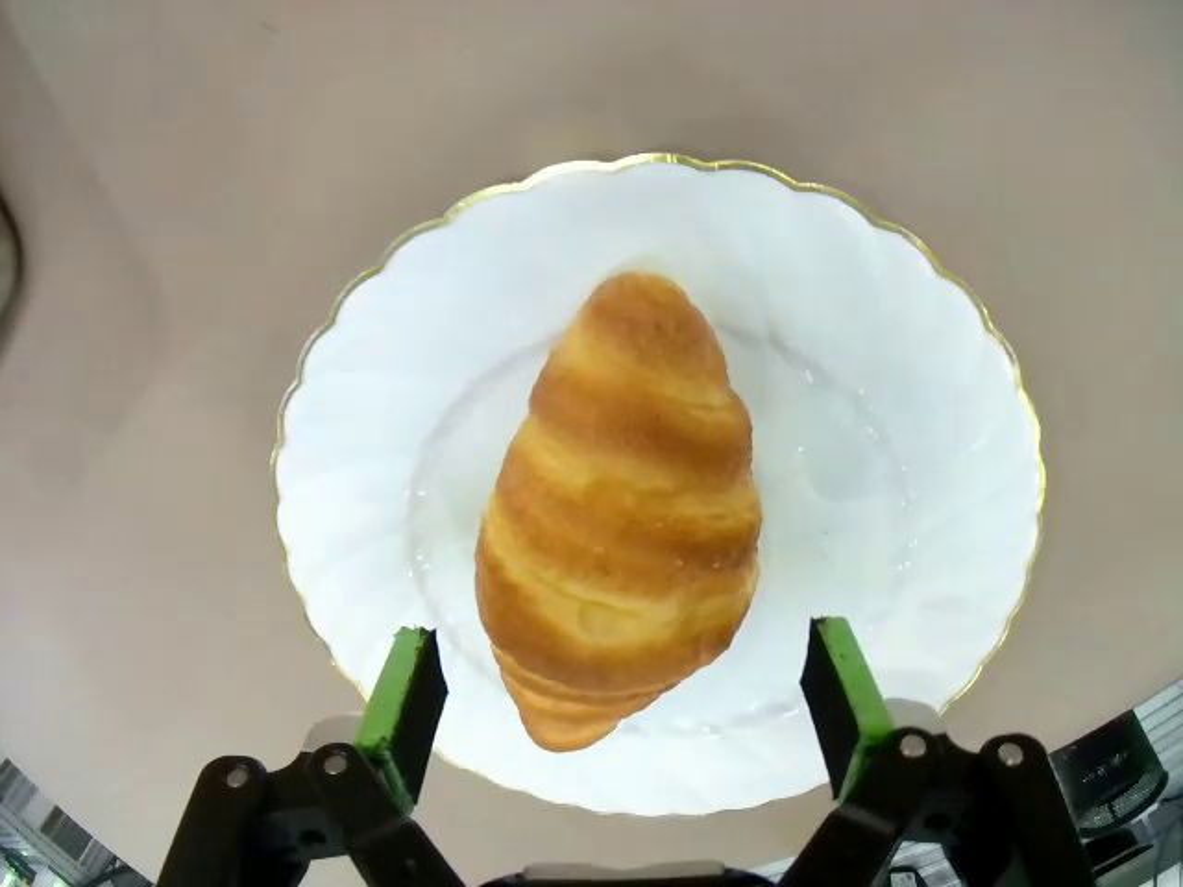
### Let's figure out how wide the bread at pixel 618,510 is. Report lengths in cm.
7

### Of the two, the round white plate at pixel 886,446 and the bread at pixel 618,510, which is closest to the camera?
bread

